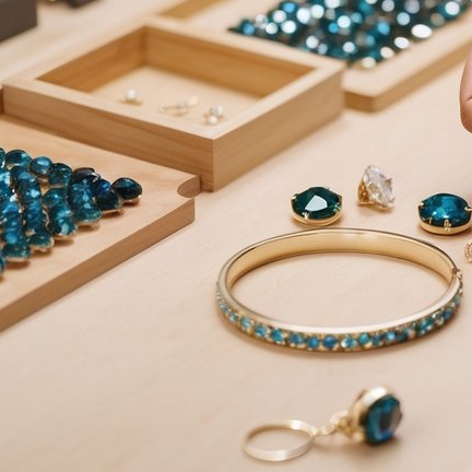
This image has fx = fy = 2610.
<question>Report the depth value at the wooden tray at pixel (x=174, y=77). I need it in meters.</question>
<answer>1.094 meters</answer>
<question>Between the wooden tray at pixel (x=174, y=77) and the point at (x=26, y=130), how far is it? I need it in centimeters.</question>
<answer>8.0 centimeters</answer>
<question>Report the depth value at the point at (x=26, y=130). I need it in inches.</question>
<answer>40.7 inches</answer>
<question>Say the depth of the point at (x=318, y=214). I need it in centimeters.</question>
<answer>98.4 centimeters</answer>
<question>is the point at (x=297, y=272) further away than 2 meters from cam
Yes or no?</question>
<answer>no</answer>
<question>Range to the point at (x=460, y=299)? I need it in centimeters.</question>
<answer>94.3 centimeters</answer>
